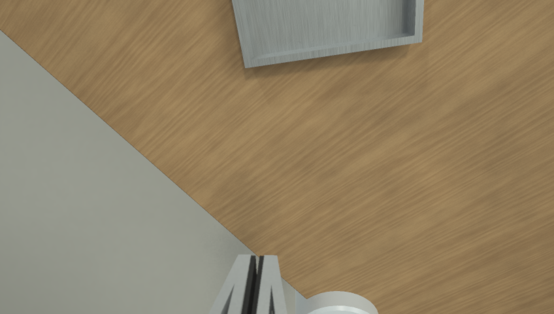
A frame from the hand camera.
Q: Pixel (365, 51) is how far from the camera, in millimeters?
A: approximately 218 millimeters
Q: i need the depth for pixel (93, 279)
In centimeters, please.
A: approximately 126.8 centimeters
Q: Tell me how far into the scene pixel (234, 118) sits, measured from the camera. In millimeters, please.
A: approximately 246 millimeters
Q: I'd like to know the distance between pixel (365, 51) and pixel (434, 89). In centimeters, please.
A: approximately 5.8 centimeters
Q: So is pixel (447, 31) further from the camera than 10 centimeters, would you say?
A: yes
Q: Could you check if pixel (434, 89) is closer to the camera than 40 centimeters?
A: yes
